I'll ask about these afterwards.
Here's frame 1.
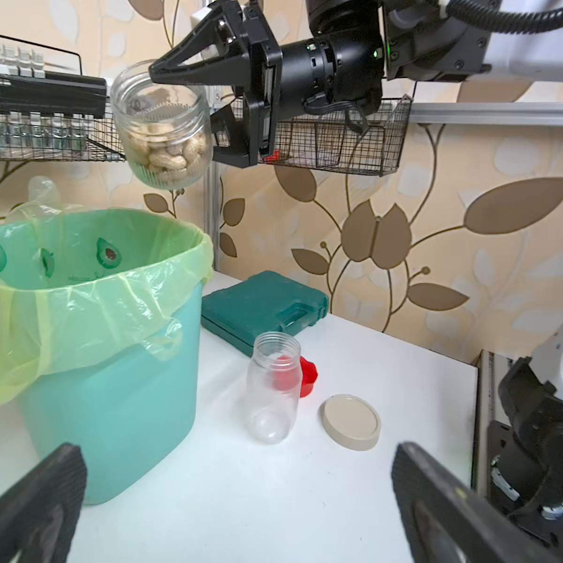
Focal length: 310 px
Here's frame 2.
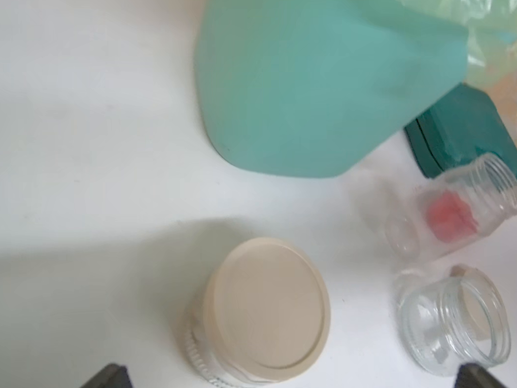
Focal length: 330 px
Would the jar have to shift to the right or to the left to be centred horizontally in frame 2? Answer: left
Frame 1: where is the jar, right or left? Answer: left
